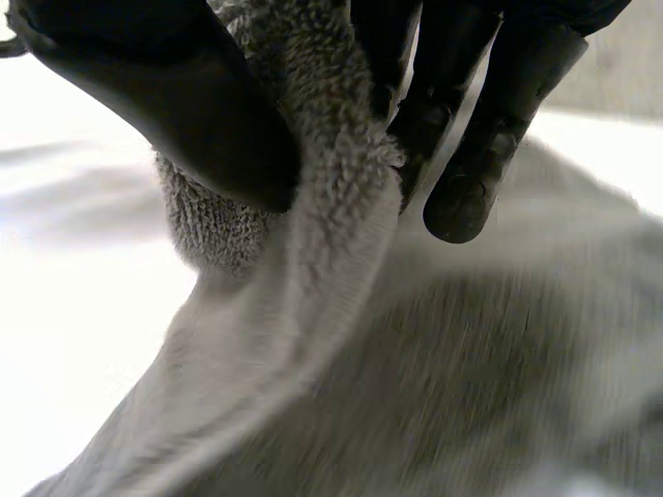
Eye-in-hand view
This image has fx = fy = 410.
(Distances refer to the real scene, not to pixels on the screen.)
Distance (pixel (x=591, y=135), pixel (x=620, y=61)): 13 centimeters
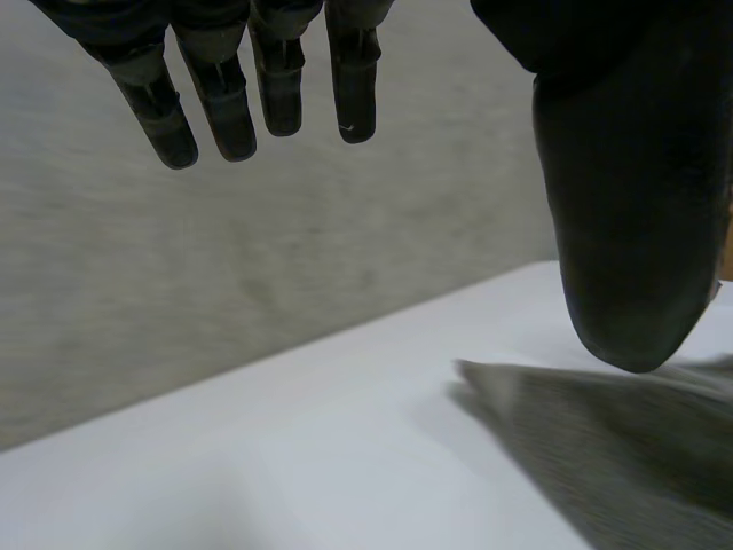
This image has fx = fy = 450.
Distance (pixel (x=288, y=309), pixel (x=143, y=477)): 30 centimeters
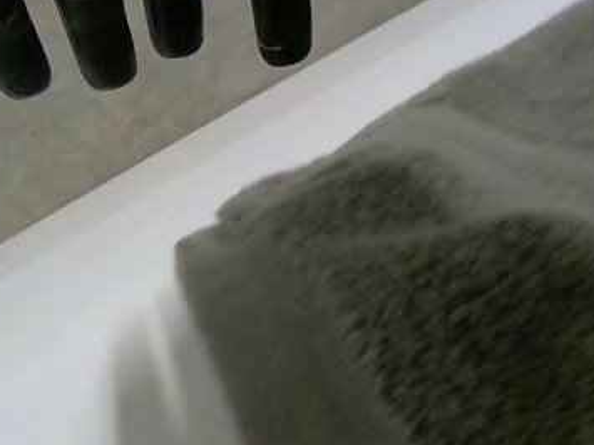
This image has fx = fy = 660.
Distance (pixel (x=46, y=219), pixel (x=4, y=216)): 4 centimeters
